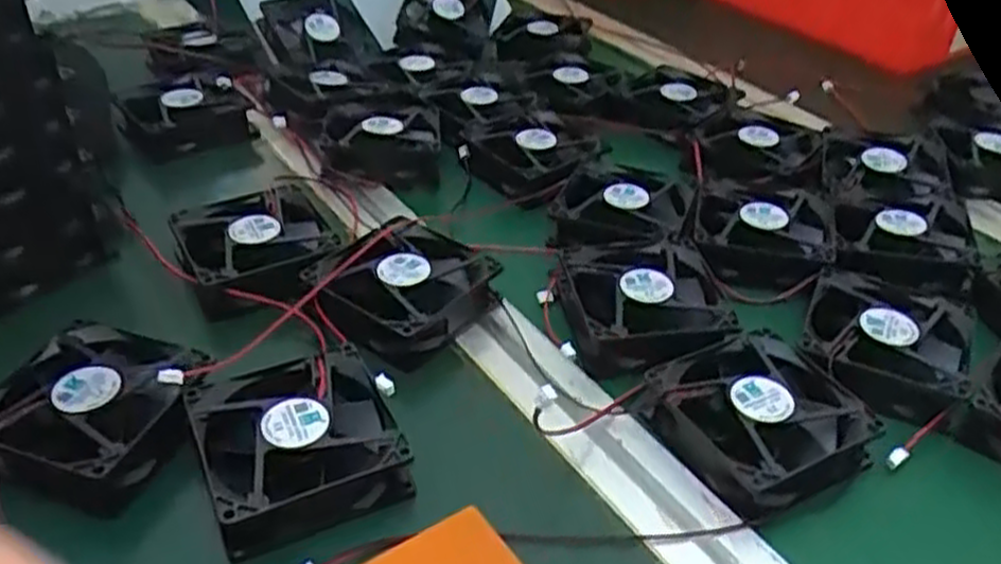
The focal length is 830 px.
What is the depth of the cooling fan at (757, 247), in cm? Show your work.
Edges: (692, 237), (834, 237)
Physical size ≈ 8.8 cm
Apparent size = 834 − 692 = 142 px
Depth = focal length × physical size ÷ apparent size = 830 × 8.8 ÷ 142 = 51.4 cm
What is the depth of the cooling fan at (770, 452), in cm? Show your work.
Edges: (678, 357), (821, 491)
Physical size ≈ 9.1 cm
Apparent size = √((821 − 678)² + (491 − 357)²) = 196 px
Depth = focal length × physical size ÷ apparent size = 830 × 9.1 ÷ 196 = 38.5 cm
